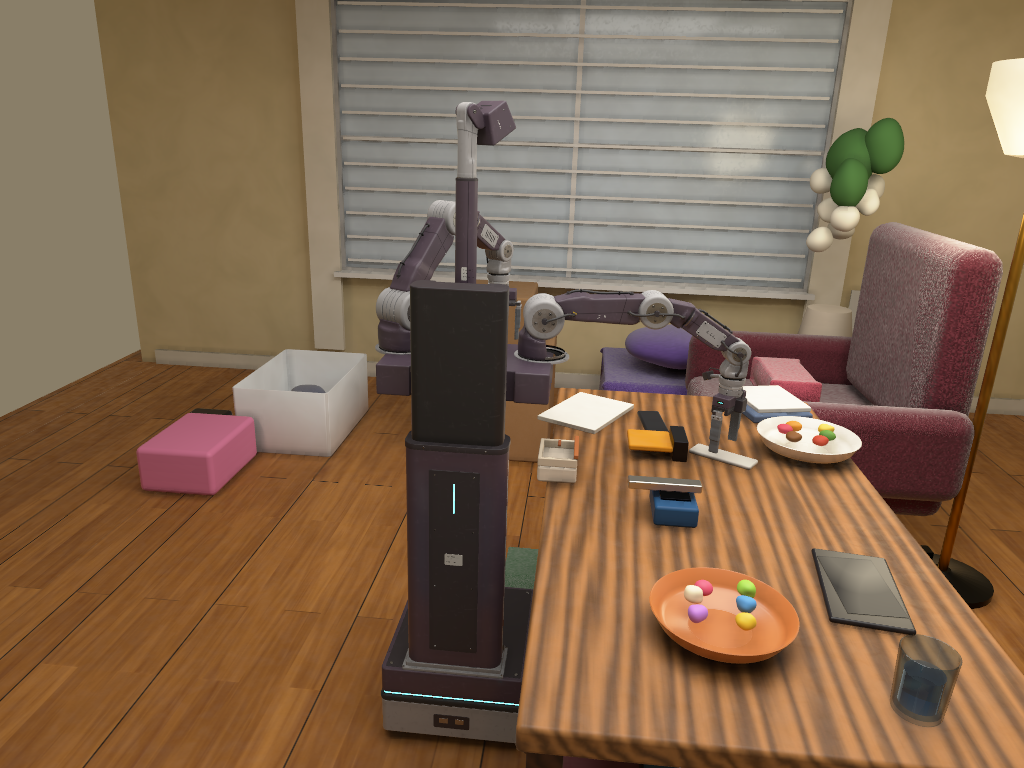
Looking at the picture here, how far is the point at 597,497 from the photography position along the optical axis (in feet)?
6.058

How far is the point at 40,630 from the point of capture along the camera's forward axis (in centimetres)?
250.8

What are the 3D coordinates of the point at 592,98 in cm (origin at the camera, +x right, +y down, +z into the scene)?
(47.5, -168.6, 443.6)

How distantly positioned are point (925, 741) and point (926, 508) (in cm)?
206.4

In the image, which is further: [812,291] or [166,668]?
[812,291]

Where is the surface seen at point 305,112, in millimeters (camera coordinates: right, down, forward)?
(-1254, -1649, 4560)

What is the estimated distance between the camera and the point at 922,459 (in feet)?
9.007

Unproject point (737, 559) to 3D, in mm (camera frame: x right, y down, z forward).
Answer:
(479, 373, 1595)

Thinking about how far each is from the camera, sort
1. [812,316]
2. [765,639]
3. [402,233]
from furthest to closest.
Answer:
[402,233] > [812,316] > [765,639]

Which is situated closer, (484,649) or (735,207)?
(484,649)

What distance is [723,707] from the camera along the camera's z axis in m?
1.181

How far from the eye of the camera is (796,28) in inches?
165.93

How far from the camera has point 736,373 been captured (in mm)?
1988

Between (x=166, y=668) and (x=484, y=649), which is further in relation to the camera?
(x=166, y=668)

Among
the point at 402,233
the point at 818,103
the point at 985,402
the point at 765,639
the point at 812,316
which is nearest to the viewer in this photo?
the point at 765,639

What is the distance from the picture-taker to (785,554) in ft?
5.314

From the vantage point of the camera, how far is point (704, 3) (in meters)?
4.220

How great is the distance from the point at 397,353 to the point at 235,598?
133.4cm

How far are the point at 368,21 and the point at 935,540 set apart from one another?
159.70 inches

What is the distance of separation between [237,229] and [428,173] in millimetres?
1346

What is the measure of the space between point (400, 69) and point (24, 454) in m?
2.953

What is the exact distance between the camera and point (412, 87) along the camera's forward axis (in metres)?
4.492

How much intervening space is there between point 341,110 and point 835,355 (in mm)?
3181
